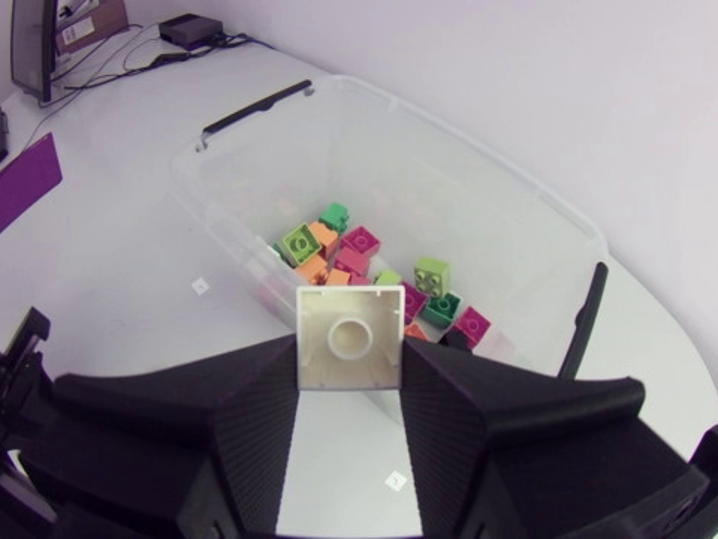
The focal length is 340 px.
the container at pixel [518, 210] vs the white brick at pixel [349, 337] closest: the white brick
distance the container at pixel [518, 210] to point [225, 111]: 51.7 centimetres
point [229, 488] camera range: 4.6 centimetres
